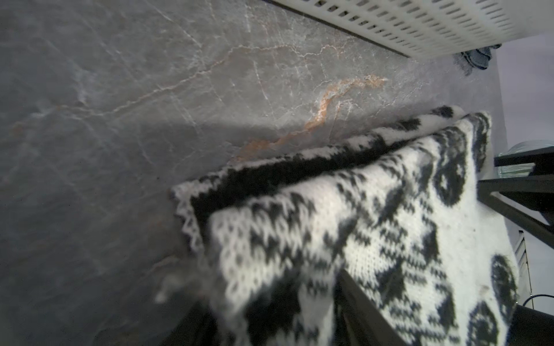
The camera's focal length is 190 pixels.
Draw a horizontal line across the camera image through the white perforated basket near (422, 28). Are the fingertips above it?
No.
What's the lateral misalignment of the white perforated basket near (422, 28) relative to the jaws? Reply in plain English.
Roughly 11.2 cm to the right for the white perforated basket near (422, 28).
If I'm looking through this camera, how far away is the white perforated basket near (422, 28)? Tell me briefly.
Somewhere near 15.1 cm.
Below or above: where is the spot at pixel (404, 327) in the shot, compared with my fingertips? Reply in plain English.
In the shot, the spot at pixel (404, 327) is below the fingertips.
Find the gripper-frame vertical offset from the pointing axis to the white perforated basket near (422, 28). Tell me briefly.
Looks like 11.3 cm up.
